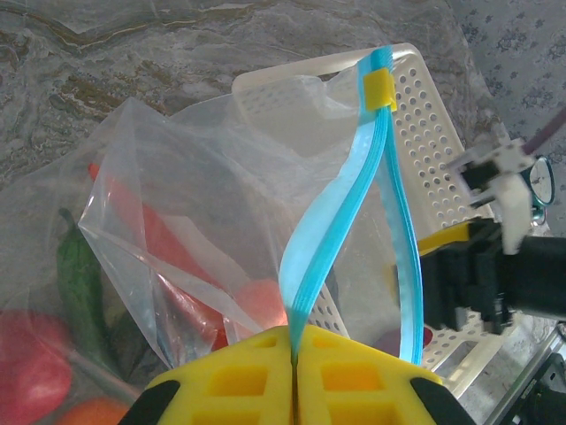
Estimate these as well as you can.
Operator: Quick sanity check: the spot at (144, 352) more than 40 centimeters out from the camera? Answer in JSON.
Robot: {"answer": false}
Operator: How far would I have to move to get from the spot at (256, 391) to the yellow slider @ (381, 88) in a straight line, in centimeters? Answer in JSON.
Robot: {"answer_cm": 9.2}
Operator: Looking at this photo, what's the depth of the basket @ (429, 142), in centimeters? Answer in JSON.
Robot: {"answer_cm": 43.2}
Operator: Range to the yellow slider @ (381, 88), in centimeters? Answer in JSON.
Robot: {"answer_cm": 10.8}
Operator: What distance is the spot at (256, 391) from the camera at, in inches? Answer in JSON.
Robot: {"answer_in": 2.8}
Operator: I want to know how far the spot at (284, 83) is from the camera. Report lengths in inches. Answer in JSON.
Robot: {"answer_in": 12.7}
